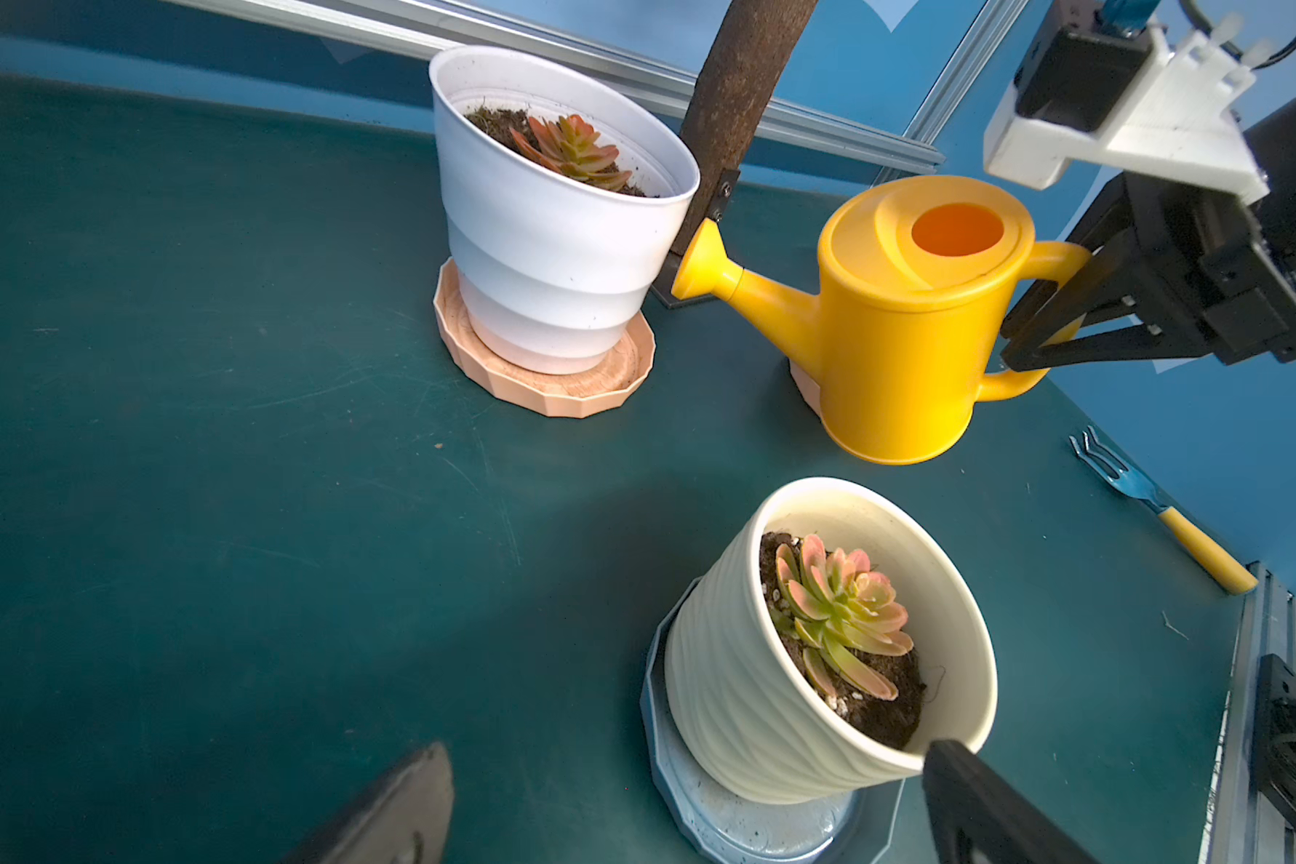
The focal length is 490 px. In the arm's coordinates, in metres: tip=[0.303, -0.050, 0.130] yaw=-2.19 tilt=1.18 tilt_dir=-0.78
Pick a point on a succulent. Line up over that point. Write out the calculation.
Succulent: at (569, 153)
Spot straight below the gripper: (566, 803)
Gap right in the image ≈ -0.058 m
Gap up in the image ≈ 0.242 m
Image right, in the arm's axes = (cos(yaw), sin(yaw)) = (cos(-2.19), sin(-2.19)) = (-0.580, -0.814)
Image up, in the arm's axes = (-sin(yaw), cos(yaw)) = (0.814, -0.580)
Move = gap right × image right + gap up × image up = -0.058 × (-0.580, -0.814) + 0.242 × (0.814, -0.580) = (0.231, -0.093) m
Target = tip + move = (0.303, -0.050) + (0.231, -0.093) = (0.534, -0.143) m
Distance to move = √(0.231² + (-0.093)²) = 0.249 m
Already lined up (within 0.02 m)? 0.249 ≥ 0.02, so no
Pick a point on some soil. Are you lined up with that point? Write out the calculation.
Soil: at (884, 719)
Spot straight below the gripper: (566, 803)
Gap right in the image ≈ 0.102 m
Gap up in the image ≈ 0.022 m
Image right, in the arm's axes = (cos(yaw), sin(yaw)) = (cos(-2.19), sin(-2.19)) = (-0.580, -0.814)
Image up, in the arm's axes = (-sin(yaw), cos(yaw)) = (0.814, -0.580)
Move = gap right × image right + gap up × image up = 0.102 × (-0.580, -0.814) + 0.022 × (0.814, -0.580) = (-0.041, -0.096) m
Target = tip + move = (0.303, -0.050) + (-0.041, -0.096) = (0.262, -0.146) m
Distance to move = √((-0.041)² + (-0.096)²) = 0.104 m
Lined up (within 0.02 m)? 0.104 ≥ 0.02, so no
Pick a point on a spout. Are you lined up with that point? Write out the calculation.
Spout: at (782, 310)
Spot straight below the gripper: (566, 803)
Gap right in the image ≈ 0.074 m
Gap up in the image ≈ 0.217 m
Image right, in the arm's axes = (cos(yaw), sin(yaw)) = (cos(-2.19), sin(-2.19)) = (-0.580, -0.814)
Image up, in the arm's axes = (-sin(yaw), cos(yaw)) = (0.814, -0.580)
Move = gap right × image right + gap up × image up = 0.074 × (-0.580, -0.814) + 0.217 × (0.814, -0.580) = (0.134, -0.186) m
Target = tip + move = (0.303, -0.050) + (0.134, -0.186) = (0.437, -0.236) m
Distance to move = √(0.134² + (-0.186)²) = 0.229 m
Lined up (within 0.02 m)? 0.229 ≥ 0.02, so no
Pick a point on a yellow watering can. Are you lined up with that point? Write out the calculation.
Yellow watering can: at (865, 343)
Spot straight below the gripper: (566, 803)
Gap right in the image ≈ 0.102 m
Gap up in the image ≈ 0.176 m
Image right, in the arm's axes = (cos(yaw), sin(yaw)) = (cos(-2.19), sin(-2.19)) = (-0.580, -0.814)
Image up, in the arm's axes = (-sin(yaw), cos(yaw)) = (0.814, -0.580)
Move = gap right × image right + gap up × image up = 0.102 × (-0.580, -0.814) + 0.176 × (0.814, -0.580) = (0.084, -0.185) m
Target = tip + move = (0.303, -0.050) + (0.084, -0.185) = (0.387, -0.235) m
Distance to move = √(0.084² + (-0.185)²) = 0.203 m
Lined up (within 0.02 m)? 0.203 ≥ 0.02, so no
